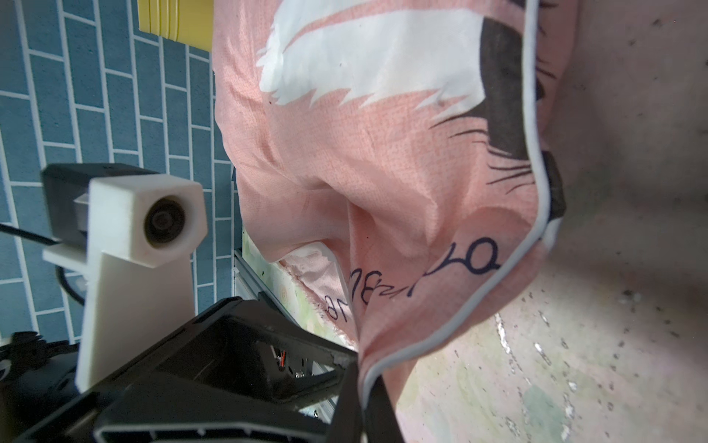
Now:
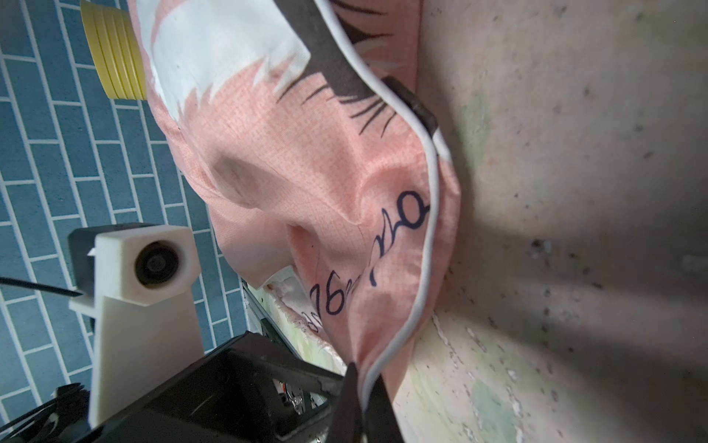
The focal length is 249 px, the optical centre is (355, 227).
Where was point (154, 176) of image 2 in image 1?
[163, 122]
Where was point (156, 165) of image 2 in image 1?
[167, 111]
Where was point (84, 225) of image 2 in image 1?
[78, 158]
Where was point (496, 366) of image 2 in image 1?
[558, 377]
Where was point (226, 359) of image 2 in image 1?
moved
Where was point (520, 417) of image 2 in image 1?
[570, 418]
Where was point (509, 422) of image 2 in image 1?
[557, 421]
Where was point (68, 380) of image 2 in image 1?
[34, 321]
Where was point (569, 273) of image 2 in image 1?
[651, 320]
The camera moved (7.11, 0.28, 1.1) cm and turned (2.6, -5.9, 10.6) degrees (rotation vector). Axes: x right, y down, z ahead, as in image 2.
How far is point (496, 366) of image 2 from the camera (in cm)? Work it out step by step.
Same point in image 1: (558, 377)
Lens distortion: small, but non-square pixels can throw off triangulation
Depth by eye ≈ 10.3 cm
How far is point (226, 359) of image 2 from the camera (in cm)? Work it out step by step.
Same point in image 1: it moved, so can't triangulate
Depth by eye ≈ 13.7 cm
